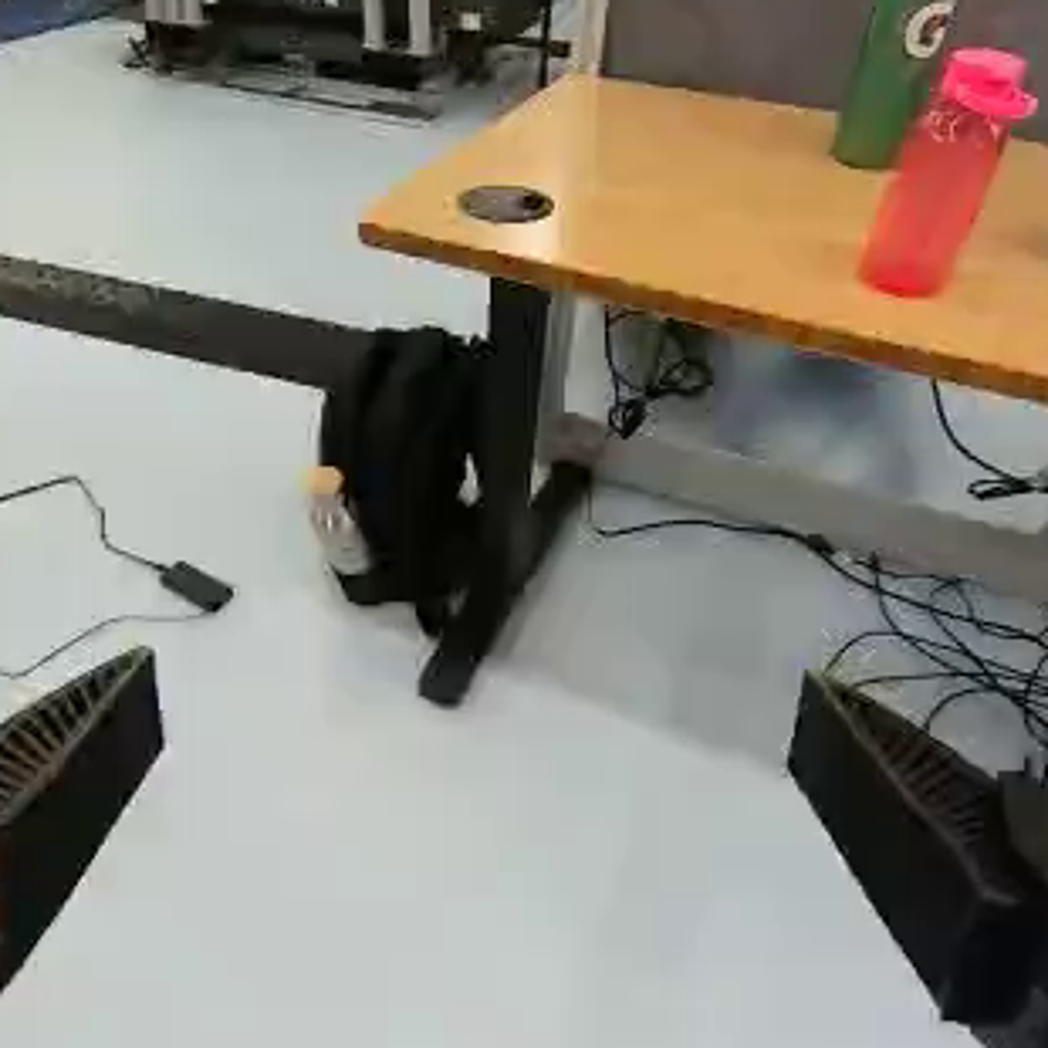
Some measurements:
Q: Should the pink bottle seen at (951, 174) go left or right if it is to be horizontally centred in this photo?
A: left
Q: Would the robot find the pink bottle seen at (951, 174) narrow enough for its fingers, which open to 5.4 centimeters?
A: No.
